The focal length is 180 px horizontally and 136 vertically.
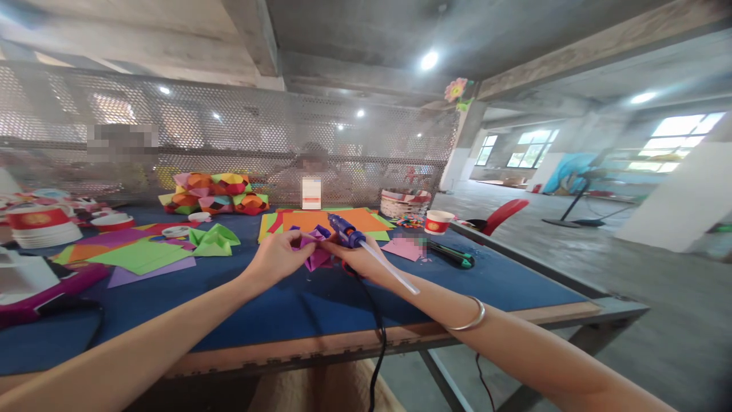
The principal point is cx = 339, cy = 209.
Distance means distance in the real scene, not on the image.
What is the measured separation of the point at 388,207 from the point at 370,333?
20.35 inches

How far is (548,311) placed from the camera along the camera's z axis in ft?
0.86

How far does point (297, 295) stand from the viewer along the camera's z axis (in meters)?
0.27

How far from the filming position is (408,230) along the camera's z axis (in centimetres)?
55.2

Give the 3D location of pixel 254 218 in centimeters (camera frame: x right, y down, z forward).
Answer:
(-28.2, 4.0, 60.1)

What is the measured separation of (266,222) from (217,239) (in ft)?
0.56

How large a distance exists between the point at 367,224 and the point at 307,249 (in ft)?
1.02

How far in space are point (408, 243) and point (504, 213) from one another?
1045mm

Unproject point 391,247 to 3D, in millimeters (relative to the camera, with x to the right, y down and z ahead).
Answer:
(122, 120, 432)

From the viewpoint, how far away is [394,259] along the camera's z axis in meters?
0.38

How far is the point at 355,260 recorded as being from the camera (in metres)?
0.26

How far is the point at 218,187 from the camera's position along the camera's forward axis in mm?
560

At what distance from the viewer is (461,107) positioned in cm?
63.5

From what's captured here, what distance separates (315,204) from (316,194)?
0.05m

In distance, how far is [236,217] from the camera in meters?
0.60

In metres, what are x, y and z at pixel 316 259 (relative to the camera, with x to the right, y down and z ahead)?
(-0.037, 0.105, 0.283)

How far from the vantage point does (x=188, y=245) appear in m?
0.40

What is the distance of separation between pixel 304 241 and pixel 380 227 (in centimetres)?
30.2
